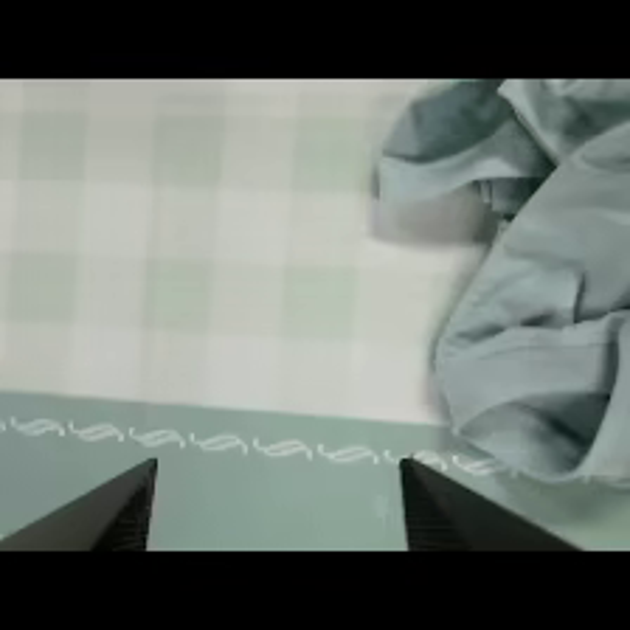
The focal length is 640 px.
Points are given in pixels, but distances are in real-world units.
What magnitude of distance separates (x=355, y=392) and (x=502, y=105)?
17.0cm

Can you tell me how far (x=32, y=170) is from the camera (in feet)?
1.248

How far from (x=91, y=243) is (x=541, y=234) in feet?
0.809

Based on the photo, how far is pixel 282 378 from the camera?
355mm

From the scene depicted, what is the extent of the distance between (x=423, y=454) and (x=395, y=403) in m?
0.030

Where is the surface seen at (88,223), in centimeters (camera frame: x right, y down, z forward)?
(-10.7, -7.4, 37.4)

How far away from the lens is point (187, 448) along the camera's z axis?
14.10 inches

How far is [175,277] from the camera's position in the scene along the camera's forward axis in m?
0.366

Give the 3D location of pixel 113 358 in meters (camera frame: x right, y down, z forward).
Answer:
(-0.091, 0.004, 0.368)

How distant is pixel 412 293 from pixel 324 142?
0.321 ft

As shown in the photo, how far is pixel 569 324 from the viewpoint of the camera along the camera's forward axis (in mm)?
337

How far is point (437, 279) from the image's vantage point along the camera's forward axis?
0.347 metres

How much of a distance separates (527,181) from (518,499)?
166 millimetres

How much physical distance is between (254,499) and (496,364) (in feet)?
0.485

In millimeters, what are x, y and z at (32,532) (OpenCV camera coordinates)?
(-52, 39, 139)

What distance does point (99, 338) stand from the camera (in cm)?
36.9

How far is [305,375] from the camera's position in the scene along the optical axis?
35.3 cm

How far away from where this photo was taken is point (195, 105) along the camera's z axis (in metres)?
0.369
